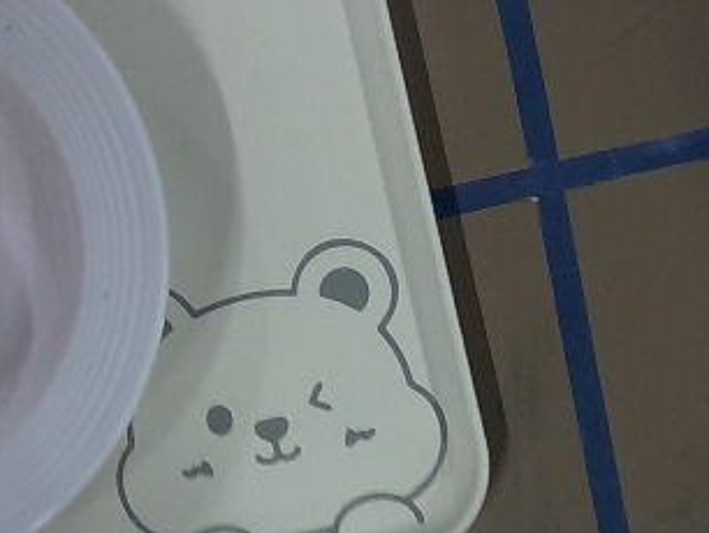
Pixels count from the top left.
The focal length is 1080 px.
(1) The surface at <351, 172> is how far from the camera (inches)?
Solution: Looks like 14.4in.
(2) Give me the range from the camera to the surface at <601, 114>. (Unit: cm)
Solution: About 35.5cm from the camera.
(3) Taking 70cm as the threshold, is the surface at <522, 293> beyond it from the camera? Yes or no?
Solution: No
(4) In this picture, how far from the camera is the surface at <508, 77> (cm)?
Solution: 36.0cm.
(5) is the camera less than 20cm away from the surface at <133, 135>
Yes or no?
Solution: No
